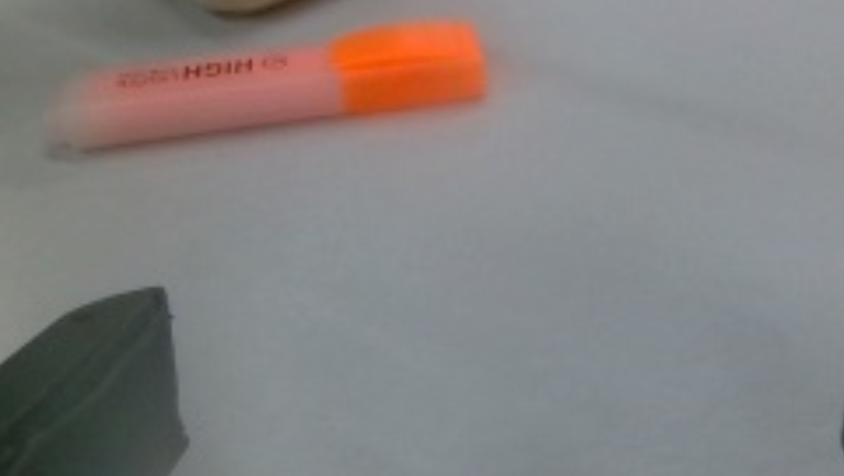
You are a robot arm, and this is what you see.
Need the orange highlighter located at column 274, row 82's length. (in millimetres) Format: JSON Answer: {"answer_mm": 115}
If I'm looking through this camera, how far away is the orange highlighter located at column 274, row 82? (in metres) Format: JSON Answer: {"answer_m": 0.202}
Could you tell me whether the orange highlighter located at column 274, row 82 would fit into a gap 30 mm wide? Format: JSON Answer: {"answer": true}
